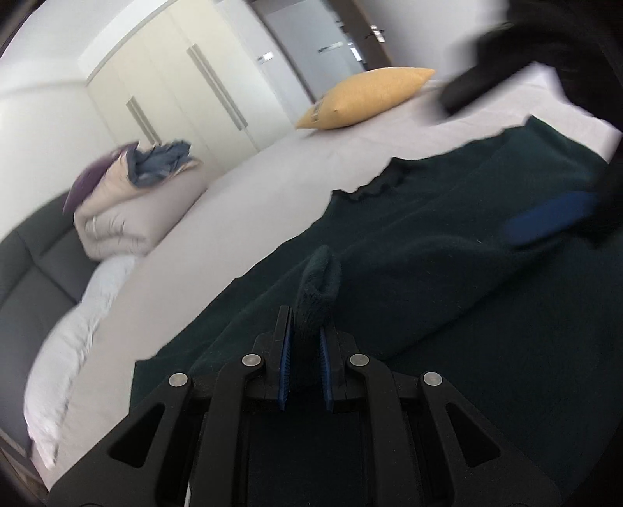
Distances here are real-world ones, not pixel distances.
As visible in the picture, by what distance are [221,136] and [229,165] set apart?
0.906 feet

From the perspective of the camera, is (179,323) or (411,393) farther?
(179,323)

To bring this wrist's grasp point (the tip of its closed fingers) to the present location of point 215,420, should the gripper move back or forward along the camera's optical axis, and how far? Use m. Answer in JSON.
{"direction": "back", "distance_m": 0.079}

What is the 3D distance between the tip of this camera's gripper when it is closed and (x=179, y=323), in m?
0.22

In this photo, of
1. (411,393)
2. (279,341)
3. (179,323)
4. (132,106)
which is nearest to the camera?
(411,393)

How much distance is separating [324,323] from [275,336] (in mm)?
24

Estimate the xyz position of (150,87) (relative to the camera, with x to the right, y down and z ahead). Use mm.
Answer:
(-1361, -1457, 1425)

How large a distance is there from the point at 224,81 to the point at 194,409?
2189 mm

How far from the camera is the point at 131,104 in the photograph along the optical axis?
1.46 meters

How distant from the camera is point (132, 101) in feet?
4.76

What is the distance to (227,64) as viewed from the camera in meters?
1.47

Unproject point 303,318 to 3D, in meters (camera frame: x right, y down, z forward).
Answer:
(0.000, 0.031, 0.109)

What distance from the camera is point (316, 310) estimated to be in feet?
0.36

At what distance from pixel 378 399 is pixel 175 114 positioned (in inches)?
90.71

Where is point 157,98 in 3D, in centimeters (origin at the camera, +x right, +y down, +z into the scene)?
(-130.0, -135.4, 150.2)

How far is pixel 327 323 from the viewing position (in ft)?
0.35

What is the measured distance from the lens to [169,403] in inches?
2.15

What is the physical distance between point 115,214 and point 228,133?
4.468 ft

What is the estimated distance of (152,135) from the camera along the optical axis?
1678mm

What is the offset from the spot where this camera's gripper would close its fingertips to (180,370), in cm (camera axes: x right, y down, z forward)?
(-11.5, 7.5, 5.2)

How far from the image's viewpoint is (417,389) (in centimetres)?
6.6

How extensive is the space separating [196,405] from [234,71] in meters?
2.20

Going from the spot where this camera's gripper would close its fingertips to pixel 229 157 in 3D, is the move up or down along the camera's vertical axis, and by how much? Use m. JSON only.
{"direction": "up", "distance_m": 0.866}

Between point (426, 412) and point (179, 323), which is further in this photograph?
point (179, 323)

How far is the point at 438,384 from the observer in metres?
0.06

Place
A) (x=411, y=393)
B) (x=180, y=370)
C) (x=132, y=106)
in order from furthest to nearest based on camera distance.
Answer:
(x=132, y=106), (x=180, y=370), (x=411, y=393)

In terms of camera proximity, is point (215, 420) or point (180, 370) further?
point (180, 370)
